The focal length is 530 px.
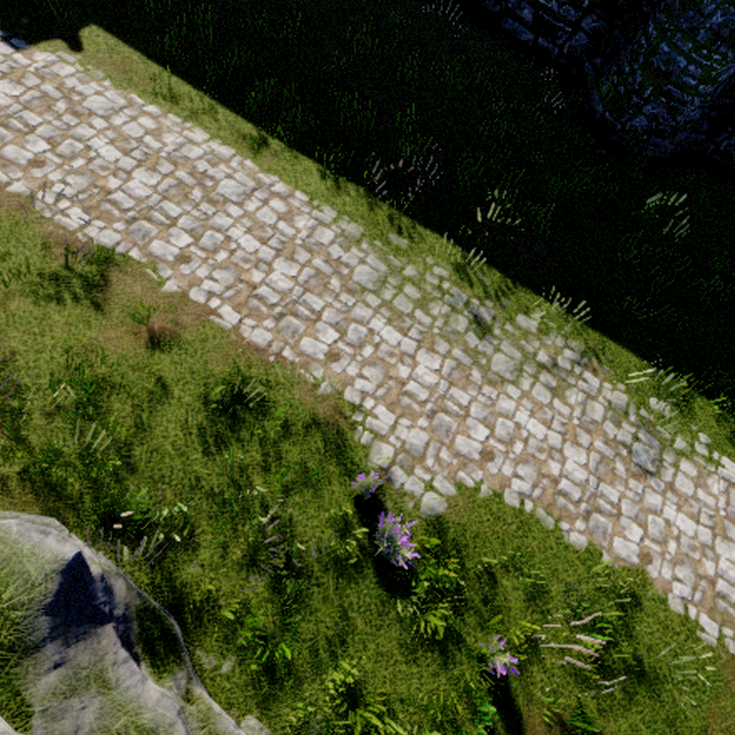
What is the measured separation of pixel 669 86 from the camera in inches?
447

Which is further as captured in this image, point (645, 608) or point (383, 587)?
point (645, 608)

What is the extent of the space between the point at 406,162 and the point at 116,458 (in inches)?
295

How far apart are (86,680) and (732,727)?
7869 millimetres

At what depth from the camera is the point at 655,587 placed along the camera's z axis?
25.7 feet

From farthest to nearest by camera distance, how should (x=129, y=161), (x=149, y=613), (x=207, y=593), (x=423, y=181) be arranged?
(x=423, y=181) → (x=129, y=161) → (x=207, y=593) → (x=149, y=613)

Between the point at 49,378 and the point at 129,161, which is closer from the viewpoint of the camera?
the point at 49,378

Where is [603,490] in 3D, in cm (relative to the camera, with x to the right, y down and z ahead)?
(373, 189, 835)

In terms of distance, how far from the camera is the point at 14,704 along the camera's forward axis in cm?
435

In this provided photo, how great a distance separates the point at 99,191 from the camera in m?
7.70

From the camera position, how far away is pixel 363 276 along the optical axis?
9.02 meters

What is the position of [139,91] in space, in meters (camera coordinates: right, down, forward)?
(-4.19, -5.14, 9.74)

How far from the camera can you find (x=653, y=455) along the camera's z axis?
29.2ft

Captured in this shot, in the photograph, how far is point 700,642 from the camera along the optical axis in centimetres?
762

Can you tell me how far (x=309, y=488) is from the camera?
7.29m

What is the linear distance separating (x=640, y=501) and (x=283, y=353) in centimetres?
607

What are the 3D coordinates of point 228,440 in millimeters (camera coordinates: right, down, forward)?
(-1808, 917, 7291)

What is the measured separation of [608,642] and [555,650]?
83 centimetres

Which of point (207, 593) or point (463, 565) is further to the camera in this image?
point (463, 565)

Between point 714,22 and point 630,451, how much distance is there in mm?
9371

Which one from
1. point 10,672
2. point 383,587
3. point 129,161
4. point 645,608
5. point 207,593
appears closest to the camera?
point 10,672

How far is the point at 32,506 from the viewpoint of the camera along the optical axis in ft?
20.2

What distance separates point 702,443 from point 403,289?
19.3 feet
